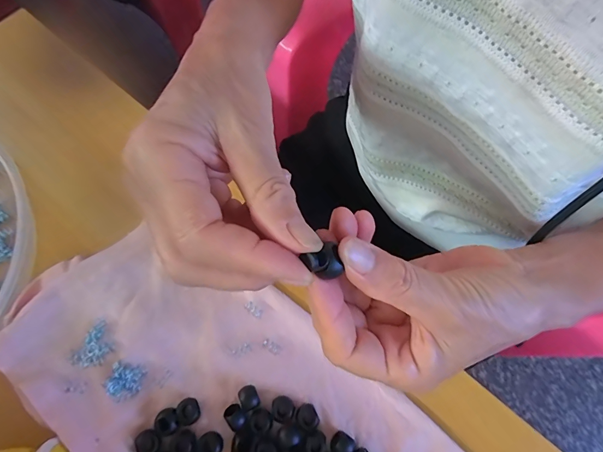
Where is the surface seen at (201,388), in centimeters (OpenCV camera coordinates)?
(-6.7, 11.0, 25.0)

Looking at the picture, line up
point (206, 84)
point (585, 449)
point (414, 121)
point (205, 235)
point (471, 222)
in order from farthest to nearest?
point (585, 449), point (471, 222), point (414, 121), point (206, 84), point (205, 235)

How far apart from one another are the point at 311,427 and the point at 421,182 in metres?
0.218

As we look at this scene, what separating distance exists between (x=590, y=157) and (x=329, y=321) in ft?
0.530

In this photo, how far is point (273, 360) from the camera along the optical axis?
25.7 centimetres

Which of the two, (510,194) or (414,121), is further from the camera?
(414,121)

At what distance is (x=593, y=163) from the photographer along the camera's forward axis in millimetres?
194

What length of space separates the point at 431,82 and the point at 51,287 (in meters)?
0.298

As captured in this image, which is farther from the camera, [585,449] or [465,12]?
[585,449]

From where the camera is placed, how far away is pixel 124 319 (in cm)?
26.1

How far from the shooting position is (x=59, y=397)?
0.791ft

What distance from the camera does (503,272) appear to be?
187mm

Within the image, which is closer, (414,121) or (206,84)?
(206,84)

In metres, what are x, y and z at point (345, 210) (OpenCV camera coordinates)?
(0.020, -0.007, 0.172)

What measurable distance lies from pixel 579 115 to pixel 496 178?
79 millimetres

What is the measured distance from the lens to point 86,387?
0.246 metres

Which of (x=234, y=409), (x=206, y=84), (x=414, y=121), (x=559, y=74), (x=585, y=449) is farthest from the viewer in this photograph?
(x=585, y=449)

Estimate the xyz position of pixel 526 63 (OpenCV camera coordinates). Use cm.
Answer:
(11.9, -8.6, 19.6)

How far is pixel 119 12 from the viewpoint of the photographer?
0.833 m

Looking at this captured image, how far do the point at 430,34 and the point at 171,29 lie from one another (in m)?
0.667

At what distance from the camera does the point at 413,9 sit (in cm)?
21.8

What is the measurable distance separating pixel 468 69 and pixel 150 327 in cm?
26.8

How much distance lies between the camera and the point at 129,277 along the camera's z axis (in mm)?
270
